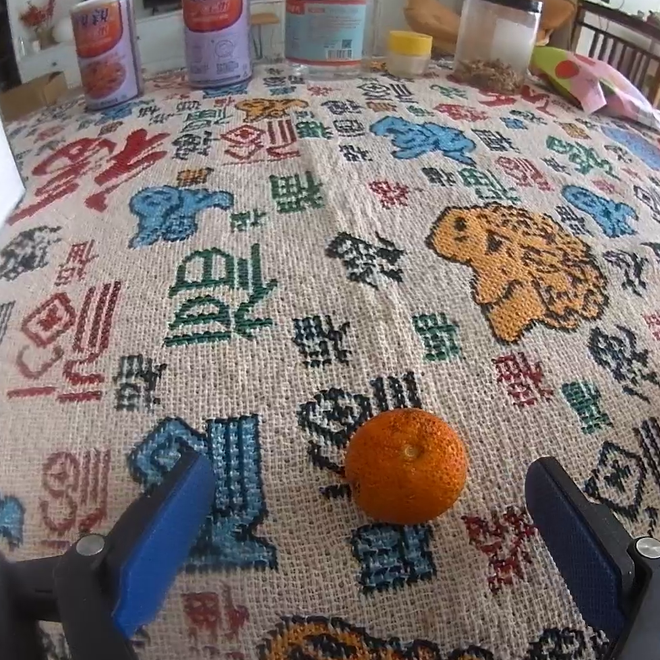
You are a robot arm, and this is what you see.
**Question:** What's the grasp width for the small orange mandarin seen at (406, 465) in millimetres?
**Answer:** ~32 millimeters

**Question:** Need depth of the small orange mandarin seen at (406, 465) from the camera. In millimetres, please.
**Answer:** ~98 millimeters

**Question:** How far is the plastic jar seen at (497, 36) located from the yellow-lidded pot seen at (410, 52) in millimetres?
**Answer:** ~96 millimeters

